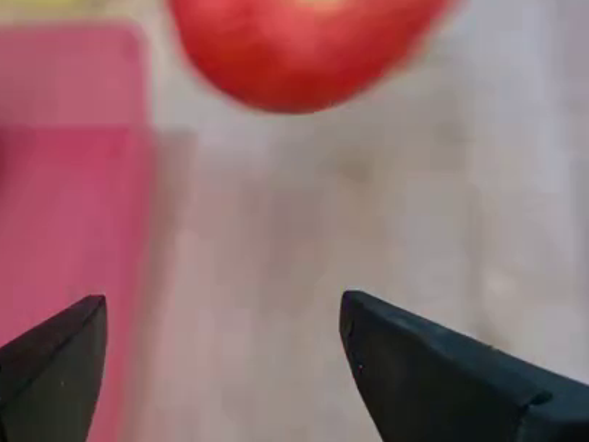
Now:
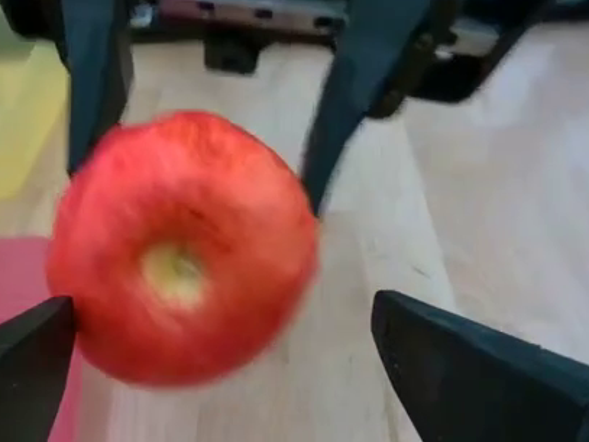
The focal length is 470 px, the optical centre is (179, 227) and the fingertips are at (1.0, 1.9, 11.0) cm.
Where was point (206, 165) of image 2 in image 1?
out of view
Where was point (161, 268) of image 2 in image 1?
out of view
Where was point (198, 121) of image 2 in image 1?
out of view
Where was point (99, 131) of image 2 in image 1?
out of view
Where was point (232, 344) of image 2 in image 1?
[362, 62]
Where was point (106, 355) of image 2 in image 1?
[224, 64]
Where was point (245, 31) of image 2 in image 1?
out of view
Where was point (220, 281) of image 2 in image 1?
out of view
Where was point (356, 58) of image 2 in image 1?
out of view
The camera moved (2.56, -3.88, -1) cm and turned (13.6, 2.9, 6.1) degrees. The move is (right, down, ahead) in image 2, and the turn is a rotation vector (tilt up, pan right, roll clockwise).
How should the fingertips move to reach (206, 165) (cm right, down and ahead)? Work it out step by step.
Match in image 1: out of view, so can't triangulate
Depth by eye ≈ 10.2 cm
Right of the camera = (x − centre x) × depth ÷ focal length = (206 − 179) × 10.2 ÷ 470 = 0.6 cm
Down from the camera = (y − centre y) × depth ÷ focal length = (165 − 227) × 10.2 ÷ 470 = -1.3 cm
Offset = (right, down, depth) − fingertips = (0.6, -1.3, 10.2) − (1.0, 1.9, 11.0) = (-0.4, -3.2, -0.8) cm
If I closed now, would that point be between the fingertips? no
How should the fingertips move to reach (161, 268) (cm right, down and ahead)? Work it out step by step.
Match in image 1: out of view, so can't triangulate
Depth by eye ≈ 10.6 cm
Right of the camera = (x − centre x) × depth ÷ focal length = (161 − 179) × 10.6 ÷ 470 = -0.4 cm
Down from the camera = (y − centre y) × depth ÷ focal length = (268 − 227) × 10.6 ÷ 470 = 0.9 cm
Offset = (right, down, depth) − fingertips = (-0.4, 0.9, 10.6) − (1.0, 1.9, 11.0) = (-1.4, -1.0, -0.4) cm
If I closed now, would that point be between the fingertips? maybe
